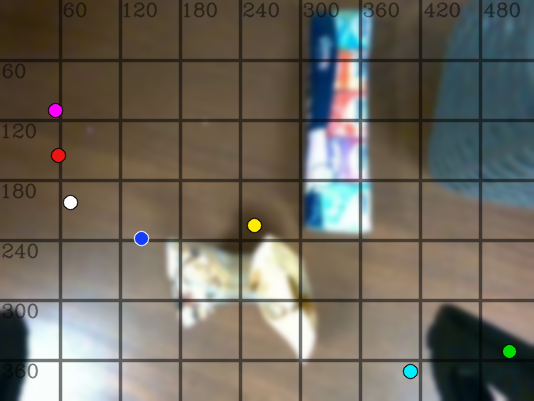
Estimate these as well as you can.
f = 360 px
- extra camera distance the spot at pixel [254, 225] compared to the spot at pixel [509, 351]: 39.2 cm.
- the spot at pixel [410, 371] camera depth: 42.6 cm.
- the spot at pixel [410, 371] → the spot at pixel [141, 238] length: 36.4 cm.
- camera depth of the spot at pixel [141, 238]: 46.6 cm.
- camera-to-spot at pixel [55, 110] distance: 50.3 cm.
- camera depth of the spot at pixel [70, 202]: 47.8 cm.
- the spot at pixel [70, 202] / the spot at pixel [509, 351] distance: 51.5 cm.
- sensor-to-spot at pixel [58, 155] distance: 49.1 cm.
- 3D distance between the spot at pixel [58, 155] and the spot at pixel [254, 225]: 29.4 cm.
